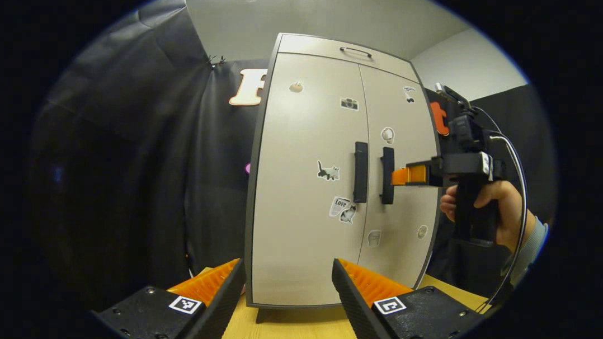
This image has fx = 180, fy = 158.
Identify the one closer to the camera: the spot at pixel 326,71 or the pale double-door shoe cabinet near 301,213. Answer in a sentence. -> Checking the spot at pixel 326,71 against the pale double-door shoe cabinet near 301,213, the one with less depth is the pale double-door shoe cabinet near 301,213.
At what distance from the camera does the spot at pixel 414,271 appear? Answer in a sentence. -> The camera is separated from the spot at pixel 414,271 by 14.3 in.
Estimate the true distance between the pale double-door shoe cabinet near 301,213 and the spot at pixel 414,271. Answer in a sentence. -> The Euclidean distance from the pale double-door shoe cabinet near 301,213 to the spot at pixel 414,271 measures 15.9 in.
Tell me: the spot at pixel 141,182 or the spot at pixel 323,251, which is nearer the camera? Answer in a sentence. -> Between the spot at pixel 323,251 and the spot at pixel 141,182, the nearer to the camera turns out to be the spot at pixel 323,251.
